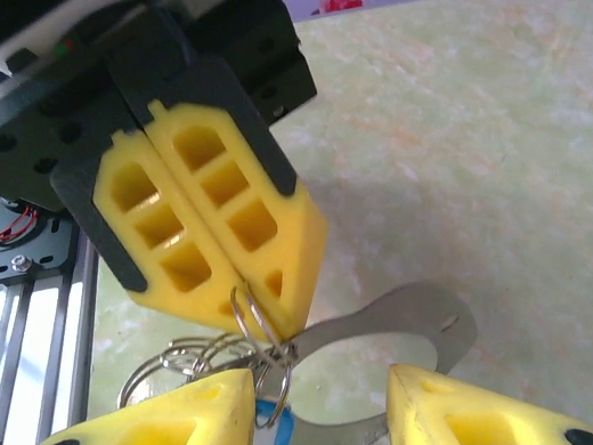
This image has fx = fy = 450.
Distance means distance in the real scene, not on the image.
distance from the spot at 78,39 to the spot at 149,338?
roughly 24.1 centimetres
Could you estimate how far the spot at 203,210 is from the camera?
roughly 11.1 centimetres
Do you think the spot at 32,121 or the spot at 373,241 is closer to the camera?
the spot at 32,121
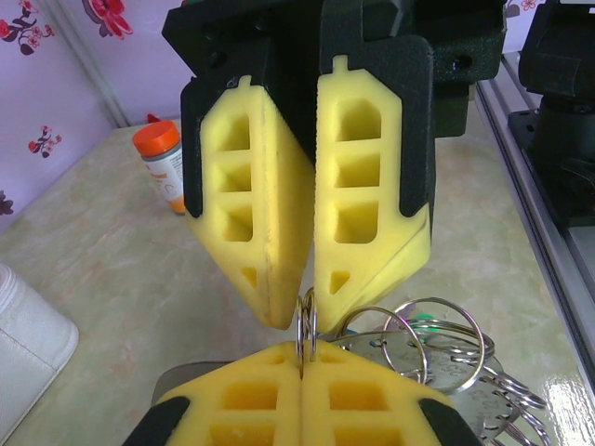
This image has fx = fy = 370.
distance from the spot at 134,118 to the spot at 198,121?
roughly 83.4 centimetres
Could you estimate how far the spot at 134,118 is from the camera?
roughly 83.0 centimetres
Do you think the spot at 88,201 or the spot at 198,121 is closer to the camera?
the spot at 198,121
